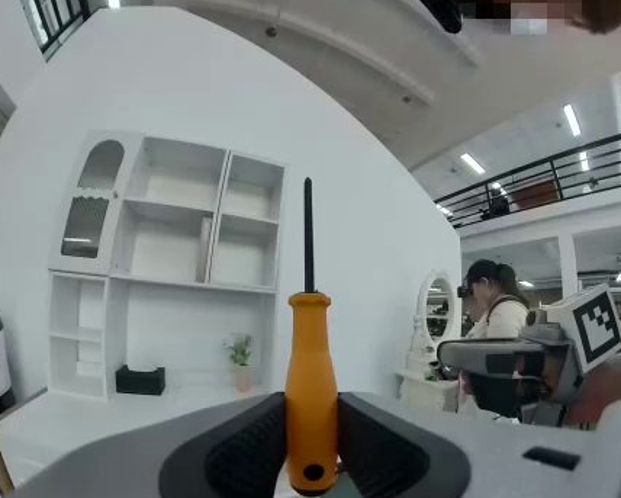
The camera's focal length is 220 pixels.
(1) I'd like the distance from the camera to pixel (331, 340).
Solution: ~123.3 cm
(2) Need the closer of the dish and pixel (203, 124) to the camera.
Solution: I don't see any dish in this image.
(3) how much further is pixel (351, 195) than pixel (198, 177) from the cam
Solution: ~40.8 cm
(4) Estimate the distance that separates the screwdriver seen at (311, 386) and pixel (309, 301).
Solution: ~4.4 cm
